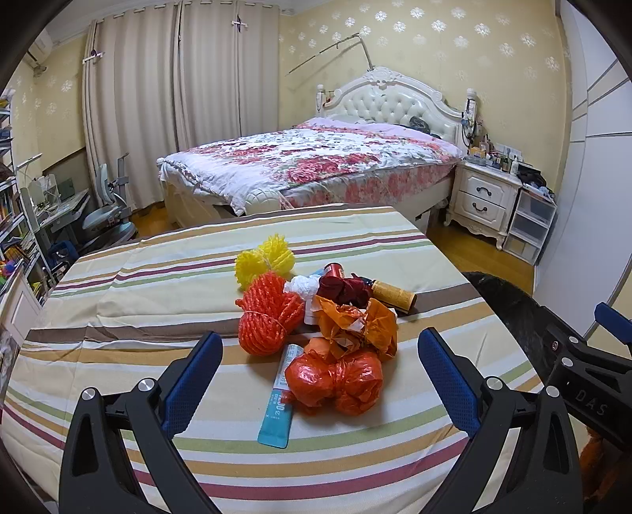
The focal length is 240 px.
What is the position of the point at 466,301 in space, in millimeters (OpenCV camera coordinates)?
(183, 45, 260)

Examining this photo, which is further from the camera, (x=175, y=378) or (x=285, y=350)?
(x=285, y=350)

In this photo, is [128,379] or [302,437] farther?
[128,379]

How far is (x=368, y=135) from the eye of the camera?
1.657 meters

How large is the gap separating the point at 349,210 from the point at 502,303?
1.245 ft

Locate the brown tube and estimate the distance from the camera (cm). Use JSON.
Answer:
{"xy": [393, 295], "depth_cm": 25.0}

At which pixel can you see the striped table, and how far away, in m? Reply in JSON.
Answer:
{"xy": [130, 285], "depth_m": 0.295}

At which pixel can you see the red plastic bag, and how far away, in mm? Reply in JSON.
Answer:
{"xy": [336, 380], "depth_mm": 167}

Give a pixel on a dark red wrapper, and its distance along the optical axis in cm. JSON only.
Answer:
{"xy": [342, 289], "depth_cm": 23.2}

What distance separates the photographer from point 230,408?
0.563 ft

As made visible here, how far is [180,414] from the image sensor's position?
0.199 feet

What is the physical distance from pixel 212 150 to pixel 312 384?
1553 mm

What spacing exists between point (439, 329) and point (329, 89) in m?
3.100

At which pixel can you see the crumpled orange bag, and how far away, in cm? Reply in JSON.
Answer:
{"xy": [363, 324], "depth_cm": 18.5}

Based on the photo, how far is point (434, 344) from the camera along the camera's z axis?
0.092 meters

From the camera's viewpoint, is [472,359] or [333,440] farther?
[472,359]

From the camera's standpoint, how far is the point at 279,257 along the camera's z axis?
289 millimetres

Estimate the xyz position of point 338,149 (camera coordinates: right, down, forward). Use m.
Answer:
(0.090, -0.553, 1.058)

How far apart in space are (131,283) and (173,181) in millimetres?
1276

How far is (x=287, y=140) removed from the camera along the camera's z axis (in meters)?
1.417

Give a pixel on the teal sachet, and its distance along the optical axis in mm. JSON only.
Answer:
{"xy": [279, 407], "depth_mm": 169}

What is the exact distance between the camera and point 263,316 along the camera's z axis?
199mm

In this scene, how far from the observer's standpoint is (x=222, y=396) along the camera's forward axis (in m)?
0.179
